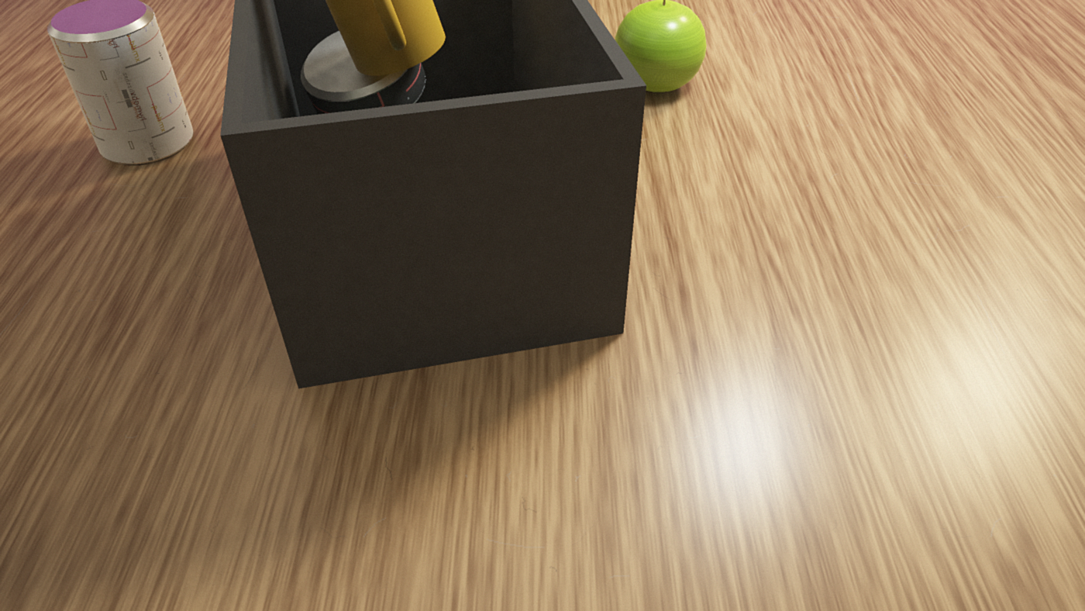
depth difference (the can at 122,80 farther than the spot at pixel 466,208): 18 centimetres.
d(the spot at pixel 223,160, the can at 122,80): 9 centimetres.
the spot at pixel 235,440 distance to camera: 45 centimetres.
the spot at pixel 602,290 camera depth: 48 centimetres.
estimated depth of the spot at pixel 305,35: 63 centimetres.
viewer distance to the spot at pixel 528,191: 42 centimetres.
range to the spot at pixel 1032,234: 59 centimetres.
distance camera to the spot at pixel 223,160: 66 centimetres.
